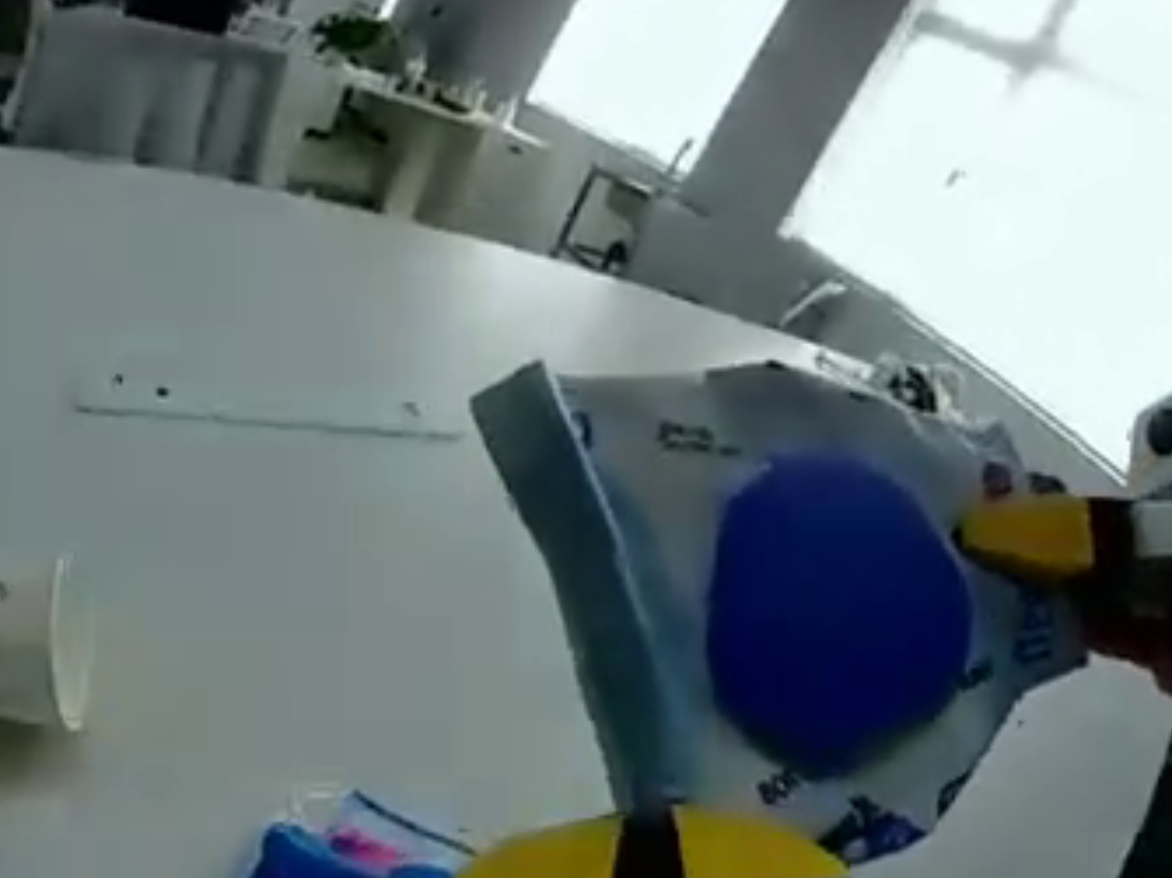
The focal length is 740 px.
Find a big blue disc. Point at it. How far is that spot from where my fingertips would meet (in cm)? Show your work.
Where the fingertips would meet: at (633, 772), depth: about 12.4 cm
Big blue disc: at (841, 620), depth: about 20.3 cm
Forward = object depth - fingertip depth = 20.3 - 12.4 = 7.9 cm
Right of the fingertips: about 5.8 cm
Down from the fingertips: about -1.3 cm
Total distance = sqrt(forward^2 + right^2 + down^2) = sqrt(7.9^2 + 5.8^2 + (-1.3)^2) = 9.9 cm
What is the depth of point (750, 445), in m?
0.207
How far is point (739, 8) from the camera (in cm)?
307.1
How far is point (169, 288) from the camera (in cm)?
52.4
